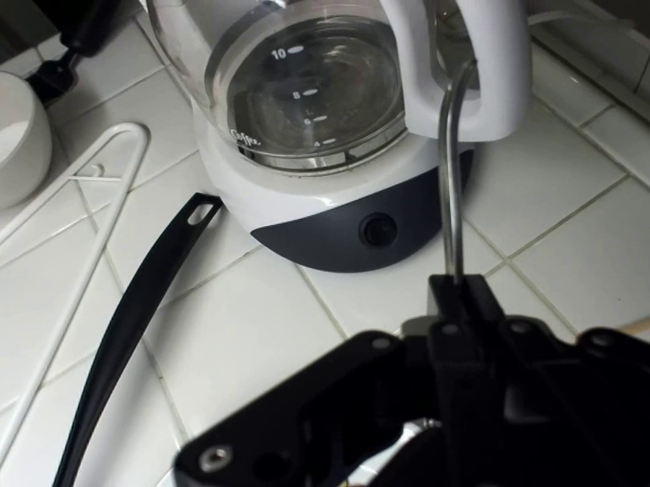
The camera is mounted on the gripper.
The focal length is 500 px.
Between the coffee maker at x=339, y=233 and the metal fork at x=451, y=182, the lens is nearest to the metal fork.
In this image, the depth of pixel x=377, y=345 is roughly 117 millimeters.
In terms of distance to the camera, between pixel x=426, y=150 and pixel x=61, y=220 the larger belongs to pixel x=61, y=220.
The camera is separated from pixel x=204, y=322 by 338 millimeters.
